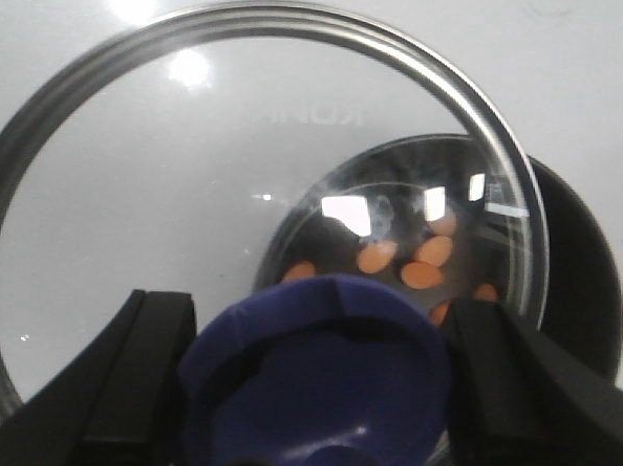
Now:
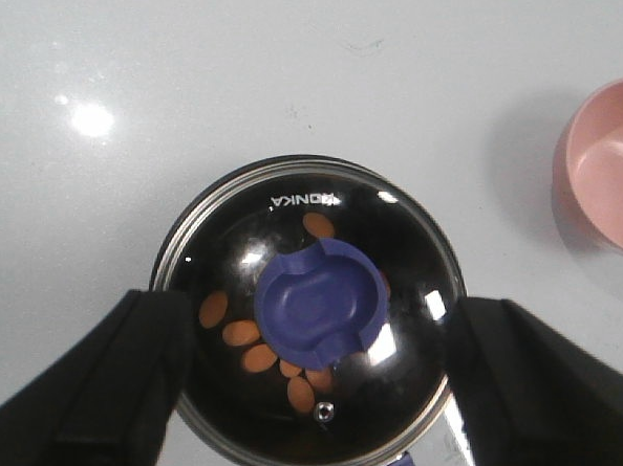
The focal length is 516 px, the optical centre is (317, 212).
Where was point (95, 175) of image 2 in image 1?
[203, 90]
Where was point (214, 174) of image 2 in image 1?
[340, 125]
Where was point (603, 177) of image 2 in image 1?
out of view
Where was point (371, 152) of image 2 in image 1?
[527, 146]
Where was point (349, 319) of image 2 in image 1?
hidden
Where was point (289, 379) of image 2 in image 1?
hidden
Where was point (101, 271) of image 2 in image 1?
[186, 207]
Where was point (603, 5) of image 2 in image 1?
out of view
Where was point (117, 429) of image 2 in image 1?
on the gripper
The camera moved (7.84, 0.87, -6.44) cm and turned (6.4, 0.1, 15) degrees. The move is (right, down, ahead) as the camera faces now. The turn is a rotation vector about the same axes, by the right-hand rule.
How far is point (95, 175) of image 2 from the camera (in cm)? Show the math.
Same point in image 1: (203, 90)
Lens distortion: small
With the camera's turn undone = (203, 90) rotated by (-6.4, -0.1, -15) degrees = (184, 182)
Parallax in x = 184 − 95 = 89 px
Pixels from centre = 184 − 317 = -133 px
Depth = (focal length × move right − pixels from centre × move ahead) / parallax = (516 × 7.84 − (-133) × (-6.44)) / 89 = (4045.44 − 856.52) / 89 = 3188.92 / 89 = 35.8 cm
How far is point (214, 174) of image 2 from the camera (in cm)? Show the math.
Same point in image 1: (340, 125)
Lens distortion: small
With the camera's turn undone = (340, 125) rotated by (-6.4, -0.1, -15) degrees = (323, 180)
Parallax in x = 323 − 214 = 109 px
Pixels from centre = 323 − 317 = 6 px
Depth = (focal length × move right − pixels from centre × move ahead) / parallax = (516 × 7.84 − 6 × (-6.44)) / 109 = (4045.44 − (-38.64)) / 109 = 4084.08 / 109 = 37.5 cm
